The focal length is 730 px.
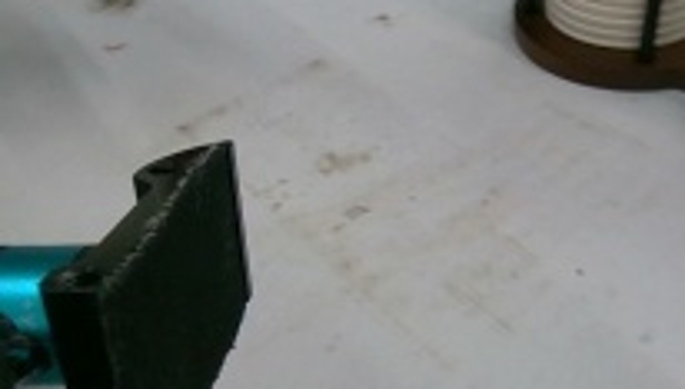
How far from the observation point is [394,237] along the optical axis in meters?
0.253

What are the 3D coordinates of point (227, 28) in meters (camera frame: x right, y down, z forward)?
(-0.057, -0.085, 0.386)

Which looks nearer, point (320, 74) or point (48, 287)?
point (48, 287)

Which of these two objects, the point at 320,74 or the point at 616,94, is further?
the point at 320,74

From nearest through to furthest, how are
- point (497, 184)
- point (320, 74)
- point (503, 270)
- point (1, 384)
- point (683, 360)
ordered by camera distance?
point (1, 384)
point (683, 360)
point (503, 270)
point (497, 184)
point (320, 74)

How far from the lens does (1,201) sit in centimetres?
30.2

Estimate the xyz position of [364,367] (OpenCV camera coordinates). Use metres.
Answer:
(0.007, 0.051, 0.213)

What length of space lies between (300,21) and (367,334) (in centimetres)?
20.9

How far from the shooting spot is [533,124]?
0.946 ft

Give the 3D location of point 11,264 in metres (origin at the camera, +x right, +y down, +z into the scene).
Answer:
(-0.037, 0.008, 0.087)

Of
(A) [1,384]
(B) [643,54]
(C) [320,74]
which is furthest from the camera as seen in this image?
(C) [320,74]

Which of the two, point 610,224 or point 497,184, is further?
point 497,184

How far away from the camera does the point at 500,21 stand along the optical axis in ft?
1.164

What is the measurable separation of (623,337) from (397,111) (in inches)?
5.62

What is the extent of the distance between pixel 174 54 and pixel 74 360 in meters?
0.317

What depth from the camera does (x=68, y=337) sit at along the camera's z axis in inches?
2.84

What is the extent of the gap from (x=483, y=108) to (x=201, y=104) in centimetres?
12.6

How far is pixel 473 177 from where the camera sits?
0.883ft

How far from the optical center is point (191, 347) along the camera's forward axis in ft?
0.293

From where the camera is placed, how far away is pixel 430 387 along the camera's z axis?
0.668 ft

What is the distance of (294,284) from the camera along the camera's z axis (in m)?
0.243

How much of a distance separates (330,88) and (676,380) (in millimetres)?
198

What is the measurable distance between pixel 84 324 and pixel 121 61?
0.323 metres
